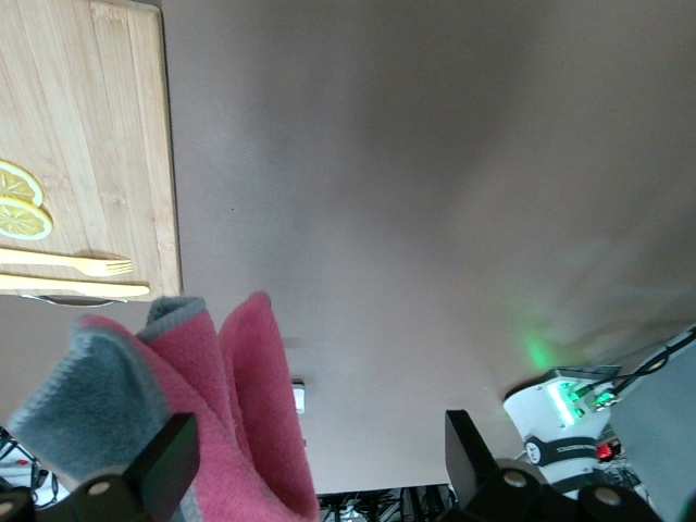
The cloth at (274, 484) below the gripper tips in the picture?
yes
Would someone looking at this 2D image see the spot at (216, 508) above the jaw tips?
no
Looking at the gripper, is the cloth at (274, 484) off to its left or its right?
left
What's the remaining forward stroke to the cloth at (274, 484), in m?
0.02
